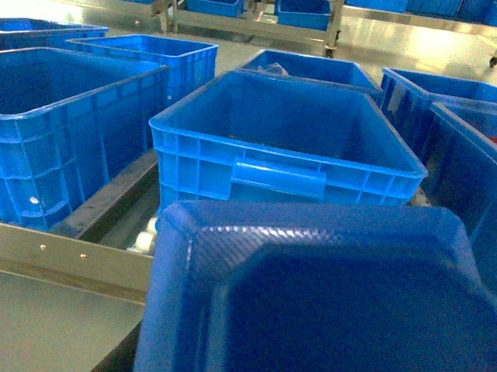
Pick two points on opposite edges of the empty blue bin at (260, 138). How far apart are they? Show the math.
Actual size ≈ 33.5 cm
Edges: (154, 143), (397, 133)
Apparent size = √((397 − 154)² + (143 − 133)²) = 243 px
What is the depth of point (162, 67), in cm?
67.1
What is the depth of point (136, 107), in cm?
58.8
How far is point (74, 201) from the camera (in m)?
0.450
